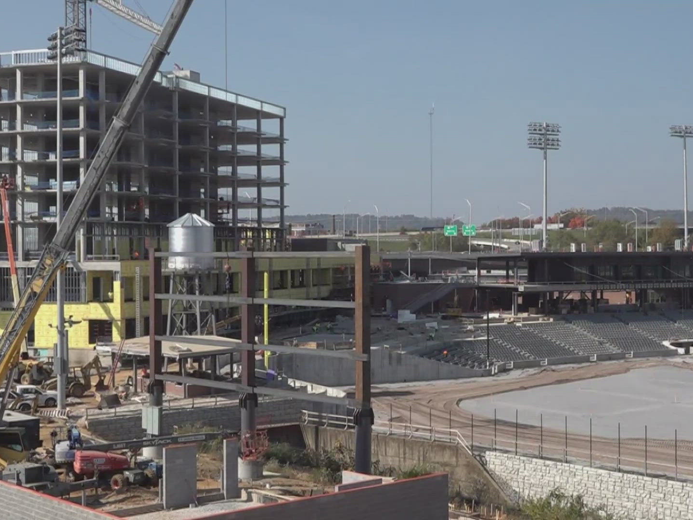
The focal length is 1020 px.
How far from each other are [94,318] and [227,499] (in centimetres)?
3943

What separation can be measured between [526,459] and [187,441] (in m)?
14.0

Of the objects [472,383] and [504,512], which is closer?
[504,512]

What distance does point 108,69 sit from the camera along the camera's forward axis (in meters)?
77.1

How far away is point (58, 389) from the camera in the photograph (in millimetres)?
46400

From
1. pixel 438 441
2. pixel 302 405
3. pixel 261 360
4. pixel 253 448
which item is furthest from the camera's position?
pixel 261 360

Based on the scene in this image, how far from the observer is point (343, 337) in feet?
243

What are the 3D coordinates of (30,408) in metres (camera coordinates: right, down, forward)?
(-14.68, 6.90, 47.88)

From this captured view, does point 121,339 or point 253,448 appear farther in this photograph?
point 121,339

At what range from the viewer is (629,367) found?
258 ft

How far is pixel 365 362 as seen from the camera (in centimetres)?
3250

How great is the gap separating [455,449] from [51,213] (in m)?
45.3

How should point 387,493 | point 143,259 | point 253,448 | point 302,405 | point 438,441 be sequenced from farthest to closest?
point 143,259 > point 302,405 > point 438,441 > point 253,448 > point 387,493

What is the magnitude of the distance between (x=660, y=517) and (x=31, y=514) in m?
22.3

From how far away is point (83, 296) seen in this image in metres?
70.7

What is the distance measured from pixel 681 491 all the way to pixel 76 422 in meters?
25.5

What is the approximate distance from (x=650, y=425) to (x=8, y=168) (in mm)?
52253

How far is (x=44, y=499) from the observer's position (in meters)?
25.7

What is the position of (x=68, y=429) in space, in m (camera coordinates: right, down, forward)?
(-10.61, 6.47, 39.26)

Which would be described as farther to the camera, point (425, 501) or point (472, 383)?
point (472, 383)

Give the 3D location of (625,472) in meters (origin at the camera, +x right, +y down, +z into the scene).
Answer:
(10.69, 8.15, 38.58)

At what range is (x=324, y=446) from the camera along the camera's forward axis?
48682mm

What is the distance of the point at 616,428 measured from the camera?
5140 cm
